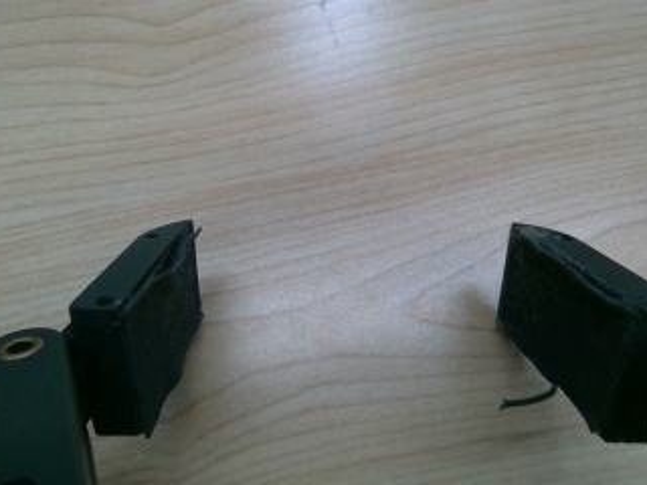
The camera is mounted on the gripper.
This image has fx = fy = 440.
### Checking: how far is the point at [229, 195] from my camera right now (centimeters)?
About 12 centimeters

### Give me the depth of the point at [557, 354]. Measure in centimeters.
About 8 centimeters

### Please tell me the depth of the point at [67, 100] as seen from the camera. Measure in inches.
About 5 inches

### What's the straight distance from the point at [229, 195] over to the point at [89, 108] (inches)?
About 2 inches

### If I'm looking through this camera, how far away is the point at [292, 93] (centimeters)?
About 14 centimeters

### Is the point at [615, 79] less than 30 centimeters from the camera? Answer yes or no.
Yes

